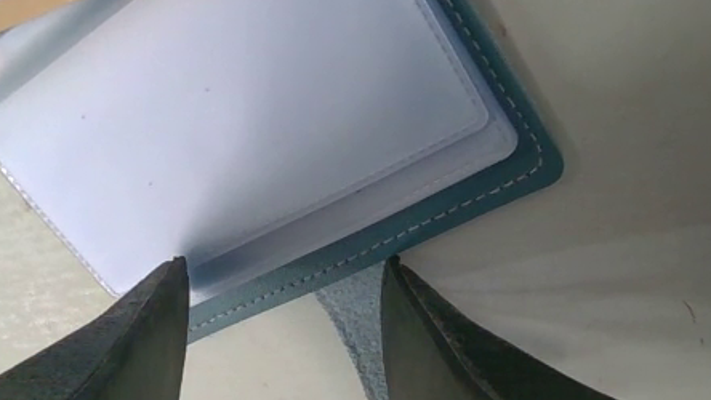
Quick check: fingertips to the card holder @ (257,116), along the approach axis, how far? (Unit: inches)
0.5
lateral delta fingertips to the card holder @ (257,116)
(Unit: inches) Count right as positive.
-0.2
